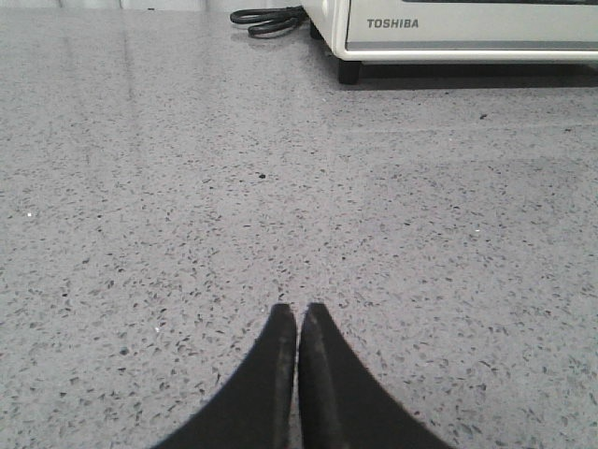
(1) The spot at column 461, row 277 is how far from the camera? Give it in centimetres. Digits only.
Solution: 19.8
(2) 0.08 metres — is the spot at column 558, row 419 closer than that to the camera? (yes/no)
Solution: No
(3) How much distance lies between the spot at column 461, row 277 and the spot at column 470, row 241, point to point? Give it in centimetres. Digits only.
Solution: 2.7
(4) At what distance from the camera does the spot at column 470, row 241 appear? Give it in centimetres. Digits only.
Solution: 21.9
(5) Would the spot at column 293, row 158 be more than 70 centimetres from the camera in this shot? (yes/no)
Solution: No
